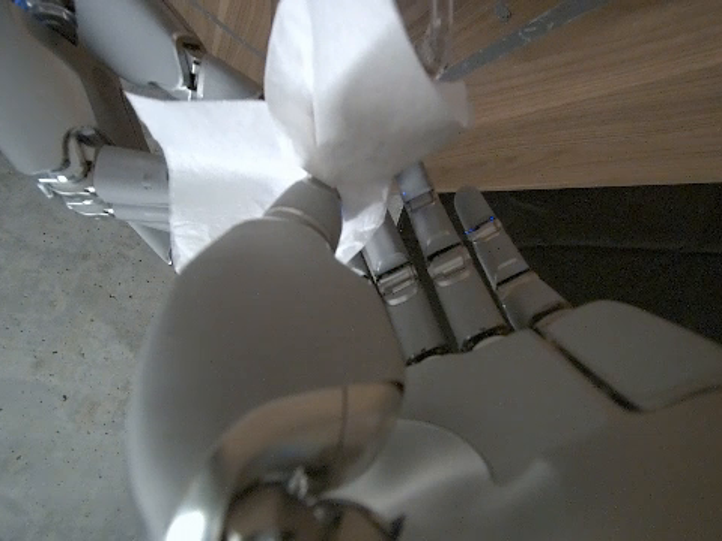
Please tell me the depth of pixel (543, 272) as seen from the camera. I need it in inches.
20.0 inches.

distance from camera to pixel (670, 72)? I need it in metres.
0.275 metres.

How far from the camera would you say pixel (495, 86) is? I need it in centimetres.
39.3 centimetres.

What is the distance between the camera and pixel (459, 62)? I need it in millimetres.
387 millimetres.

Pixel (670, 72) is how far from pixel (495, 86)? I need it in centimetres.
16.5 centimetres.

